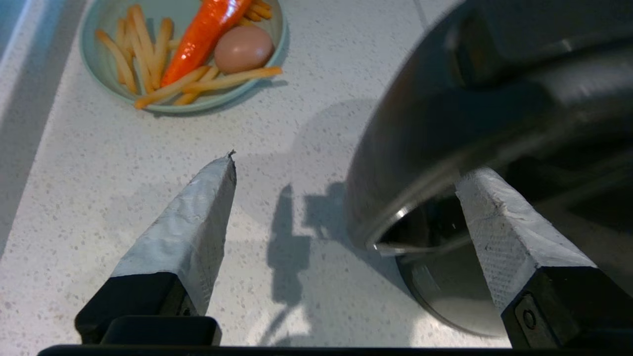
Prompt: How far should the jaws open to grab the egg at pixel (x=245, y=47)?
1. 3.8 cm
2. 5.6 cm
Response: 2. 5.6 cm

